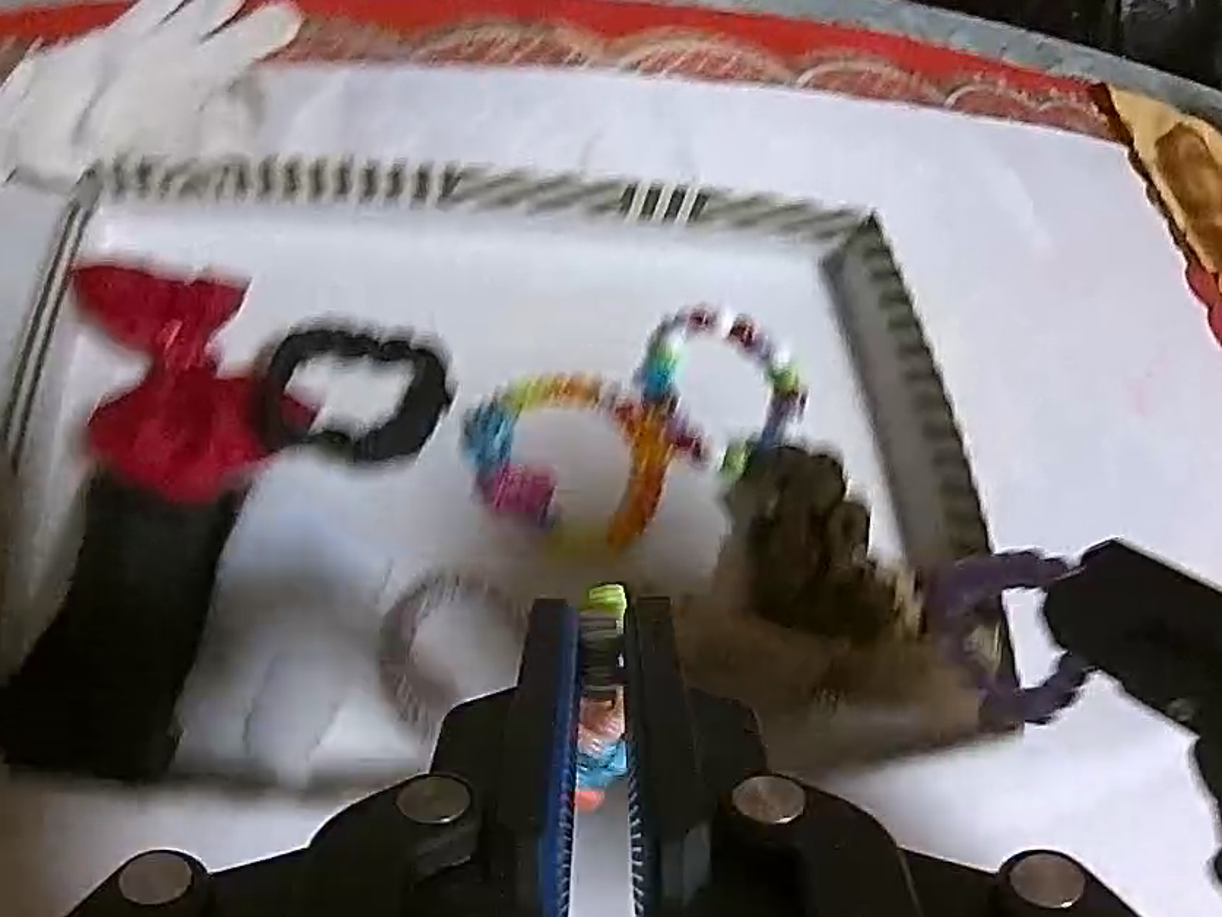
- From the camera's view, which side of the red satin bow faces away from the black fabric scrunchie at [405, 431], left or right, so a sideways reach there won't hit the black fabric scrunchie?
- left
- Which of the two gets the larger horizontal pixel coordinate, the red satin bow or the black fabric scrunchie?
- the black fabric scrunchie
